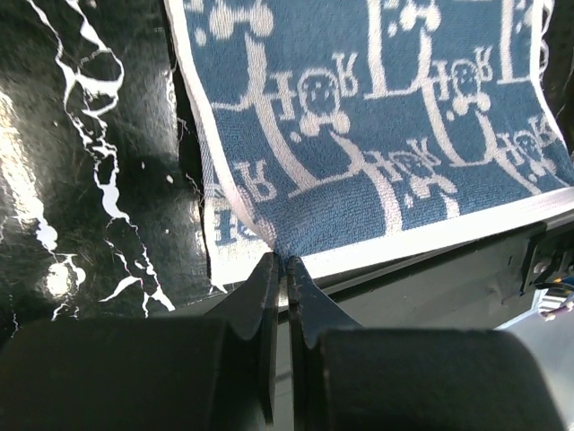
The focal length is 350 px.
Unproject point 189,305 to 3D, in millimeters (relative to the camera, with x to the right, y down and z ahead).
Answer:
(-62, 55, 219)

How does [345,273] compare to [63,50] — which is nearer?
[63,50]

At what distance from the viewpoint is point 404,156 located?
0.649 feet

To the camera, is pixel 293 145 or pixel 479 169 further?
pixel 479 169

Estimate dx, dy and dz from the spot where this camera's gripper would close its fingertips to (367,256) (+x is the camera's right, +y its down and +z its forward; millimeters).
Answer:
(38, -2, 10)

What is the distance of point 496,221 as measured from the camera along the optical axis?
19.5cm

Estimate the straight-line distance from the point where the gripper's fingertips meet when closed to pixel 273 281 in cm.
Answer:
3.7

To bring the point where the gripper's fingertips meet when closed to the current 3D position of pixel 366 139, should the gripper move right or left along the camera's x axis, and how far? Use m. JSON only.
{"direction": "right", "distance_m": 0.046}

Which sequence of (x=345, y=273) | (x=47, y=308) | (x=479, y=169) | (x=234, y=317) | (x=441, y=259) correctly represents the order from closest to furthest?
(x=234, y=317), (x=47, y=308), (x=479, y=169), (x=345, y=273), (x=441, y=259)

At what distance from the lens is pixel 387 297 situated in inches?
11.90

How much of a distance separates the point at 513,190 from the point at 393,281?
0.123 metres

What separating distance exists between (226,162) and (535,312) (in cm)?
46.7

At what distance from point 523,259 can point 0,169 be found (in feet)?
1.510

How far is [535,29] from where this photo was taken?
0.248 meters

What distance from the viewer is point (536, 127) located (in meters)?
0.248

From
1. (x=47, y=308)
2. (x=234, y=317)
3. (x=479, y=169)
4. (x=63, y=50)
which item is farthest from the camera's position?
(x=479, y=169)

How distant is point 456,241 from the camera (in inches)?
7.20

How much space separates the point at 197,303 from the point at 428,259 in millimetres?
205

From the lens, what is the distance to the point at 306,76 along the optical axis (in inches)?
7.40

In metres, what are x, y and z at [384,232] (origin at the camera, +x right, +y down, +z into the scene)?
(0.045, 0.006, 0.163)

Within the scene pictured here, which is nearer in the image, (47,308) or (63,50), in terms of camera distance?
(63,50)

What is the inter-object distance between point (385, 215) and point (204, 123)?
0.096 meters

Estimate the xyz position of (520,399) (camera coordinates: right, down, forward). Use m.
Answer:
(0.020, 0.016, 0.030)

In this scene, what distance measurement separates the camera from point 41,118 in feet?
0.504

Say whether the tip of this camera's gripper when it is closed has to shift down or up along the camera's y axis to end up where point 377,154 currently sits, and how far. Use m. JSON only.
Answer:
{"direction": "up", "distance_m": 0.054}

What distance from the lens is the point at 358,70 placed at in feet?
0.657

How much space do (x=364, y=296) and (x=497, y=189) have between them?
0.132m
